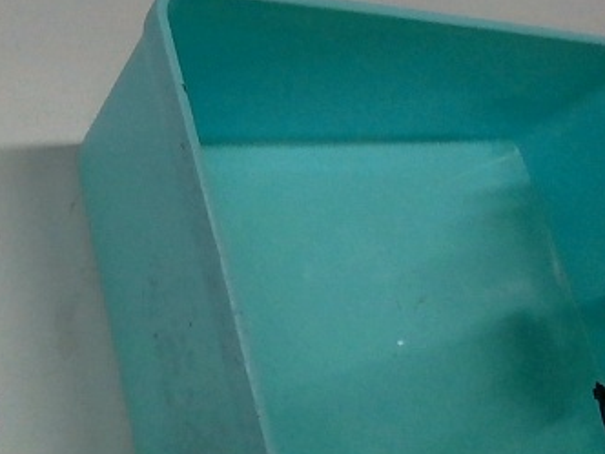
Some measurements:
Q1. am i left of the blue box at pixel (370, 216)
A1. Yes

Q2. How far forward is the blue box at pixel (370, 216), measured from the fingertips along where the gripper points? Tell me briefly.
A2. Roughly 9.9 inches.

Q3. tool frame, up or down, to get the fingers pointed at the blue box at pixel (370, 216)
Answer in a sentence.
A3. The gripper should go down.

